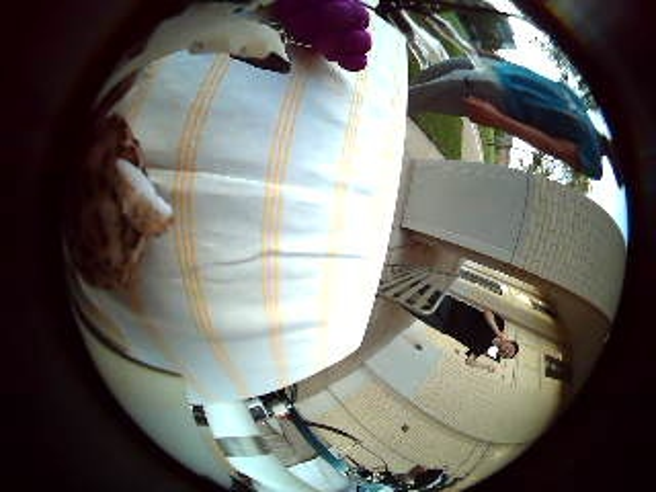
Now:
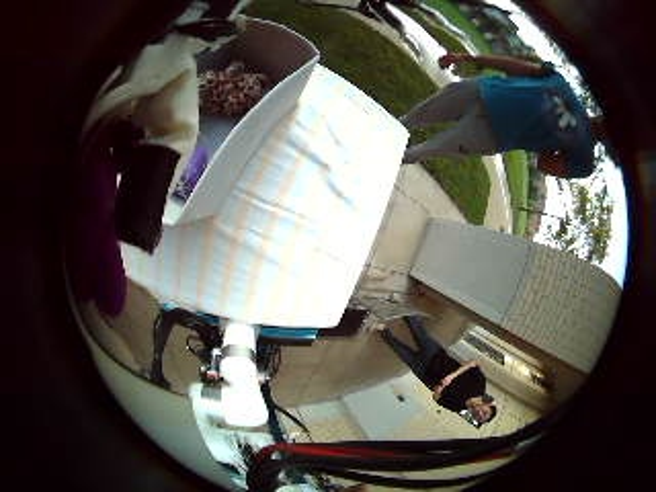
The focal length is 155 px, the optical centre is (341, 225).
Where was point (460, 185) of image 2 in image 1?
[434, 122]
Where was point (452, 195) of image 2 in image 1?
[428, 134]
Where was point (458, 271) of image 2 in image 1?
[455, 213]
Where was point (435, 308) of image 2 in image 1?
[431, 255]
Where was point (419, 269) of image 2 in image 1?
[409, 218]
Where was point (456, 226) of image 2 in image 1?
[443, 165]
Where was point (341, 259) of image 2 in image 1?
[345, 252]
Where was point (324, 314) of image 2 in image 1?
[338, 349]
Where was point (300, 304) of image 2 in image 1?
[289, 362]
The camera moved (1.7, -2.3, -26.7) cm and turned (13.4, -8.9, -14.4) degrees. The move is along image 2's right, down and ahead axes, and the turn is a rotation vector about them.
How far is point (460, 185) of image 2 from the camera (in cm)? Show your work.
In image 1: (434, 122)
Lens distortion: too large to triangulate
Estimated depth ≈ 192.7 cm
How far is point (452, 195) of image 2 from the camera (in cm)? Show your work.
In image 1: (428, 134)
Lens distortion: too large to triangulate
Estimated depth ≈ 185.9 cm
